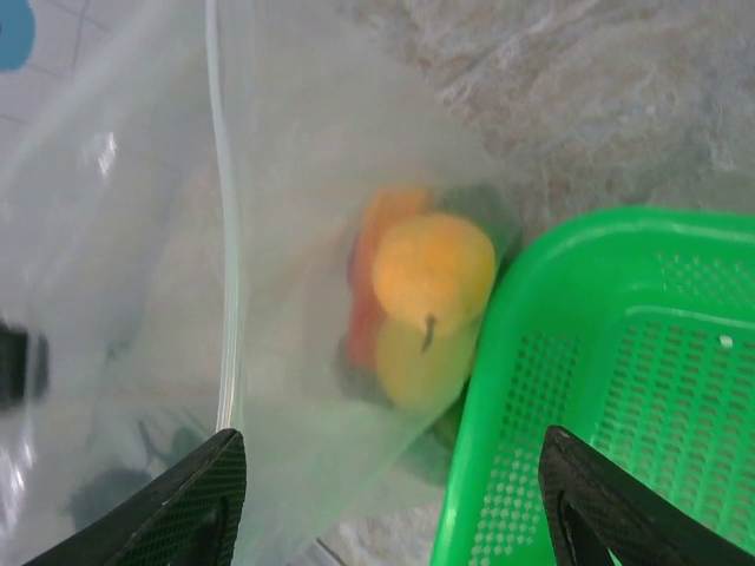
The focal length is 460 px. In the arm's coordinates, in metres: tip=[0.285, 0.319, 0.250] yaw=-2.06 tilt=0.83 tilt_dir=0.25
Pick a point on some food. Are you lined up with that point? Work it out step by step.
Food: pixel (429, 277)
Spot straight below the gripper: (616, 379)
Gap right in the image ≈ -0.055 m
Gap up in the image ≈ 0.053 m
Image right, in the arm's axes = (cos(yaw), sin(yaw)) = (cos(-2.06), sin(-2.06)) = (-0.470, -0.883)
Image up, in the arm's axes = (-sin(yaw), cos(yaw)) = (0.883, -0.470)
Move = gap right × image right + gap up × image up = -0.055 × (-0.470, -0.883) + 0.053 × (0.883, -0.470) = (0.073, 0.024) m
Target = tip + move = (0.285, 0.319) + (0.073, 0.024) = (0.358, 0.343) m
Length of the move = √(0.073² + 0.024²) = 0.077 m
Lined up (within 0.02 m)? 0.077 ≥ 0.02, so no
